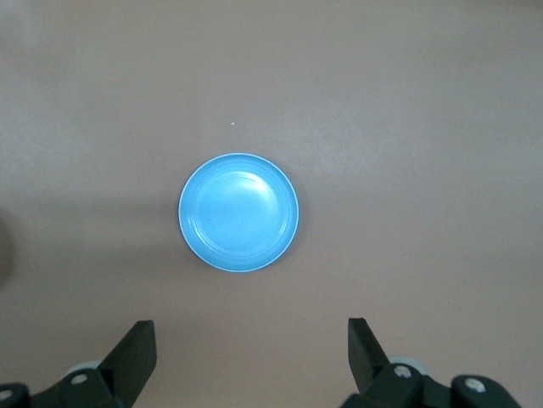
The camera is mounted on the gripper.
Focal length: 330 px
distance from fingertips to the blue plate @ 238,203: 40.1 cm
